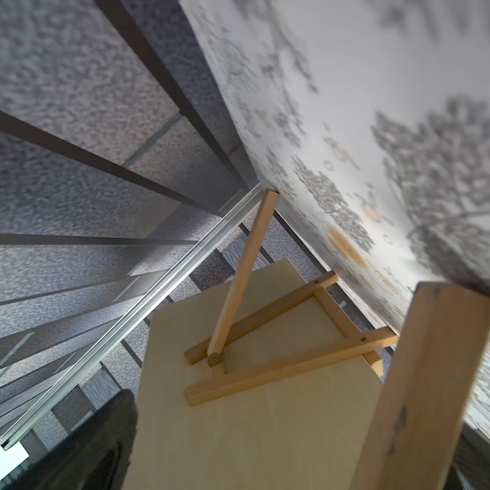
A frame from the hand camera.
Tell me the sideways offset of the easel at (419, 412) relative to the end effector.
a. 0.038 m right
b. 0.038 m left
a

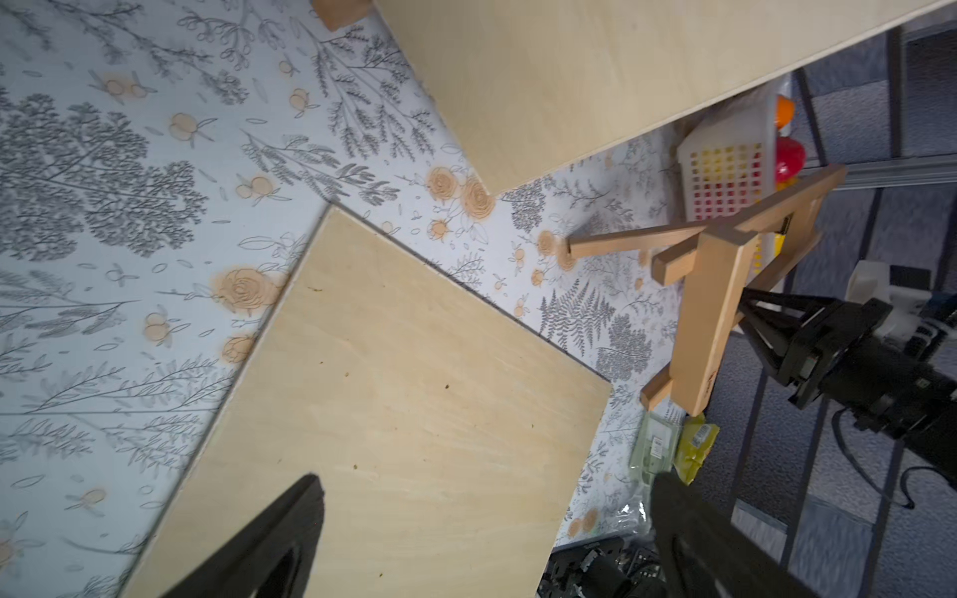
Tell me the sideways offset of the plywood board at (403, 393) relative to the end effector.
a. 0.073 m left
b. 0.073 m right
a

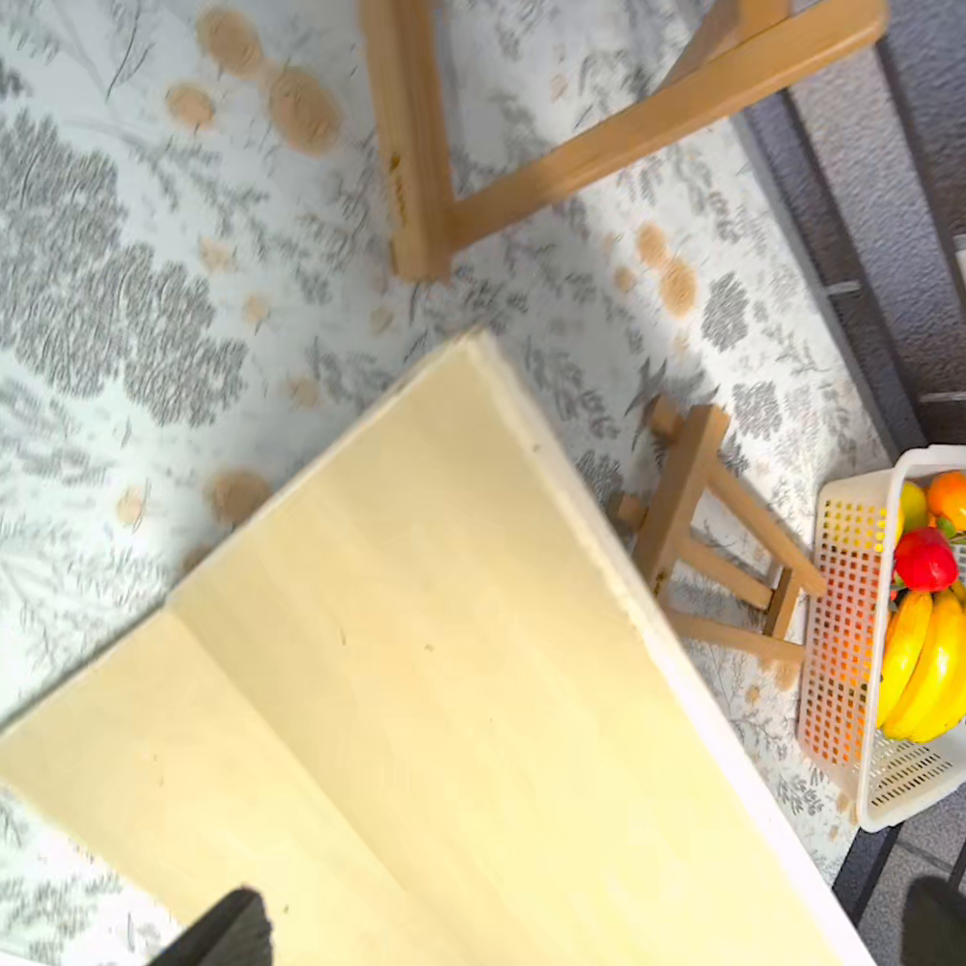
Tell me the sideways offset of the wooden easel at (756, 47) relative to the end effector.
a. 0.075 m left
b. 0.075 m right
b

